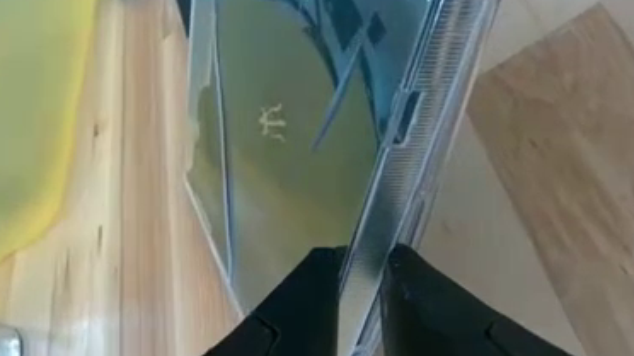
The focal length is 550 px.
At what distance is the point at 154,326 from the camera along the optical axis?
22.0 cm

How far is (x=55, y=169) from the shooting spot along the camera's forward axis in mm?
316

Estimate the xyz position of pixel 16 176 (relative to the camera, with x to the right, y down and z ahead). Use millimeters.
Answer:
(-159, -1, 288)

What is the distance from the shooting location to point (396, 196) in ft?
0.33

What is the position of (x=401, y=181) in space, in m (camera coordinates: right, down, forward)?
(0.015, 0.001, 0.098)

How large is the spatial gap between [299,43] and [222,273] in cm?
10.3

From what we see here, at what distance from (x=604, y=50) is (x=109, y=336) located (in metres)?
0.21

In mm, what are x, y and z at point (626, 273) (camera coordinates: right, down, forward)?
(70, 22, 125)

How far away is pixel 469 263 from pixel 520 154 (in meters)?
0.03

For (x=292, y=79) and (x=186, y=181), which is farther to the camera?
(x=186, y=181)

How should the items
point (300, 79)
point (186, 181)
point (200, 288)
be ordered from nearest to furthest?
1. point (300, 79)
2. point (200, 288)
3. point (186, 181)

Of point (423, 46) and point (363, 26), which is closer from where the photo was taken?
point (423, 46)

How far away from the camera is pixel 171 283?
0.23 metres

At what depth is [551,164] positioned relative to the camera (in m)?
0.15

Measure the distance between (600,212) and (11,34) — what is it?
1.047ft

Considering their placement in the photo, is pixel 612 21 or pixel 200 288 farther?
pixel 200 288

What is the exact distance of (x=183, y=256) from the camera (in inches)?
8.95

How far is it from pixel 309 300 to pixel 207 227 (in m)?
0.15

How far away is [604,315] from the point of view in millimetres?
124

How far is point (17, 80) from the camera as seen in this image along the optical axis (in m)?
0.31

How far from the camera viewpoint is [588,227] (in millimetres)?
134

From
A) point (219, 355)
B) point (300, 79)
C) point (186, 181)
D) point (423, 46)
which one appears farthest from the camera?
point (186, 181)

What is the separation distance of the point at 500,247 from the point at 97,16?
0.36 metres
